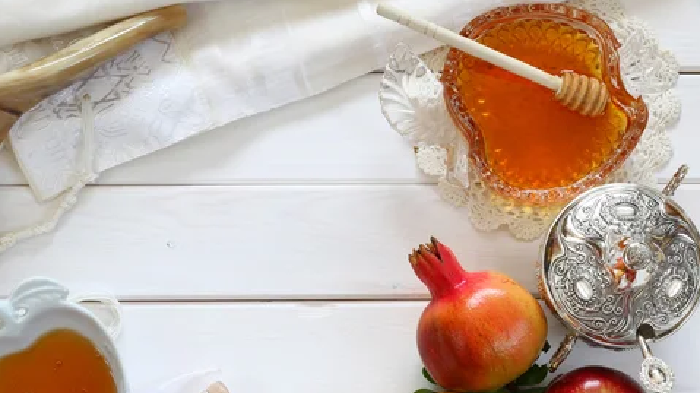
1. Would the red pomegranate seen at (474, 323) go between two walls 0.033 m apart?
no
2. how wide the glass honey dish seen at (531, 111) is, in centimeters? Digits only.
12.5
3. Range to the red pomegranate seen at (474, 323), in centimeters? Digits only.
77.0
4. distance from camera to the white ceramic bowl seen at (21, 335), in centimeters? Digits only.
81.3
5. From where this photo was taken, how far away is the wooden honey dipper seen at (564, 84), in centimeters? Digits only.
80.1
